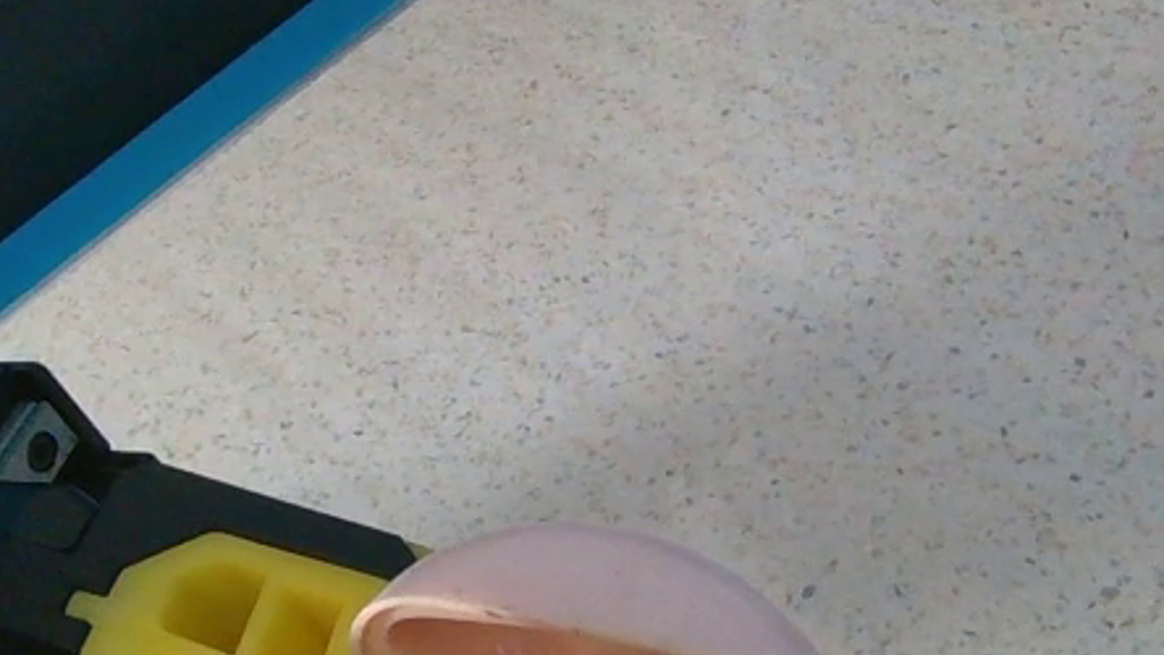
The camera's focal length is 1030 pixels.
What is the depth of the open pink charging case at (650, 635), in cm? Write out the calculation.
Real size ≈ 4.1 cm
Opposite edges: (362, 611), (814, 649)
Apparent size = √((814 - 362)² + (649 - 611)²) = 454 px
Distance from the camera = focal length × real size / apparent size = 1030 × 4.1 / 454 = 9.3 cm
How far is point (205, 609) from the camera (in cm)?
11.9
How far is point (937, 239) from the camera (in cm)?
39.6
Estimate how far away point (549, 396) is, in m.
0.407
